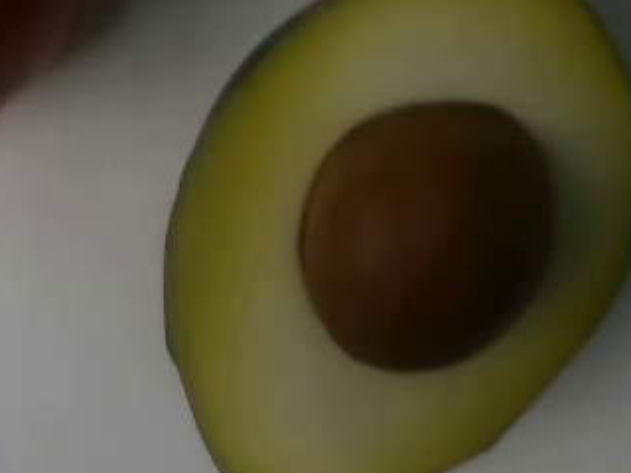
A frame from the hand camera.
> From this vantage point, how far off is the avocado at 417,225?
0.155 m
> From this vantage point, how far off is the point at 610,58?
0.169 m
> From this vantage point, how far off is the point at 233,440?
0.175 m
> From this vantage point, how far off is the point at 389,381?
0.173 m
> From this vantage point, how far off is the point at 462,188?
0.157 m
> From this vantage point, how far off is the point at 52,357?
0.222 m
